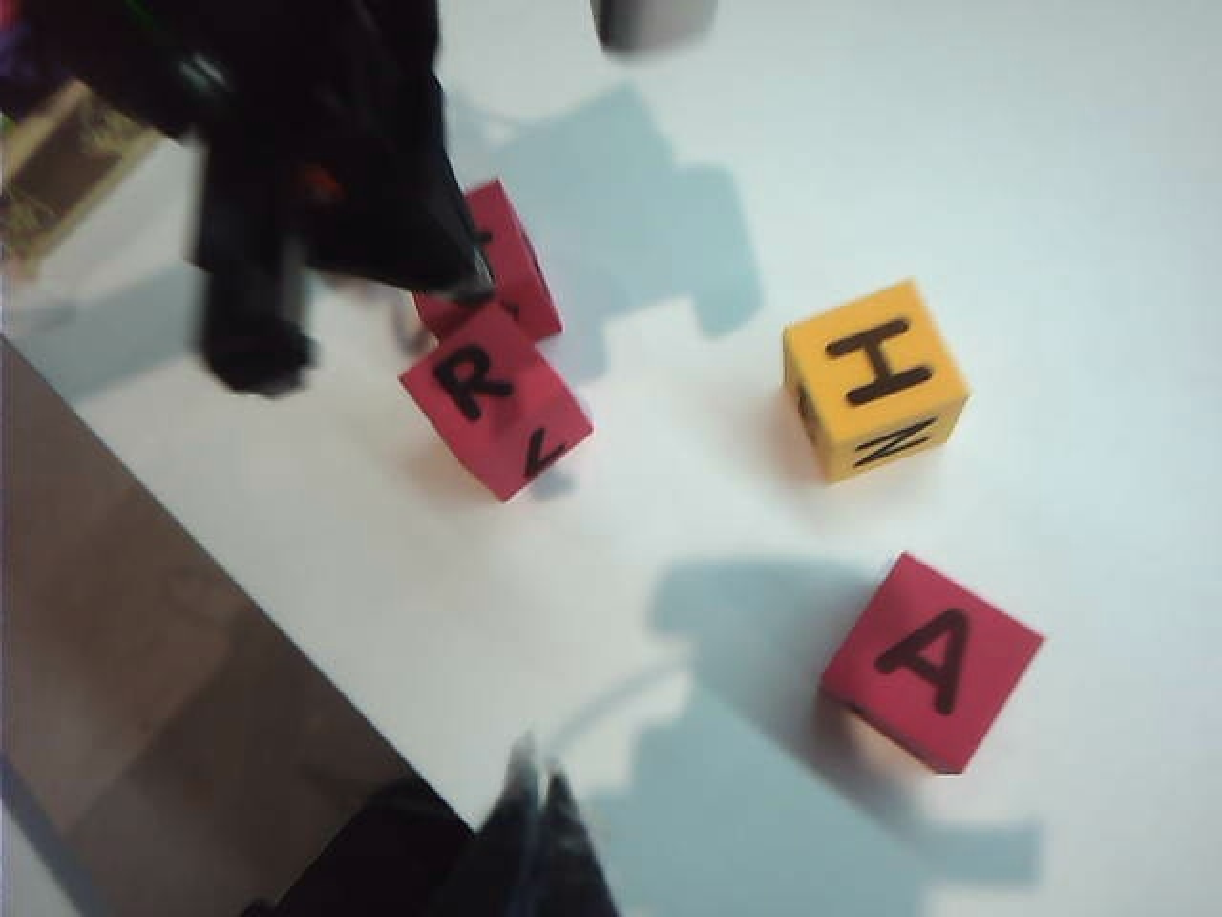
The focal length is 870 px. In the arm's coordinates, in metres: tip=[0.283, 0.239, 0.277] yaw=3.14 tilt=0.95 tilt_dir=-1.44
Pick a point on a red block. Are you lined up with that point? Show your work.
Red block: at (930, 660)
Spot straight below the gripper: (719, 809)
Error right in the picture: about 0.073 m
Error up in the picture: about 0.045 m
Picture right, in the arm's axes = (cos(yaw), sin(yaw)) = (cos(3.14), sin(3.14)) = (-1.000, 0.002)
Picture up, in the arm's axes = (-sin(yaw), cos(yaw)) = (-0.002, -1.000)
Move = error right * picture right + error up * picture up = 0.073 * (-1.000, 0.002) + 0.045 * (-0.002, -1.000) = (-0.073, -0.045) m
New position = tip + move = (0.283, 0.239) + (-0.073, -0.045) = (0.210, 0.194) m
Length of the move = sqrt((-0.073)^2 + (-0.045)^2) = 0.086 m
Lined up (within 0.02 m)? 0.086 >= 0.02, so no
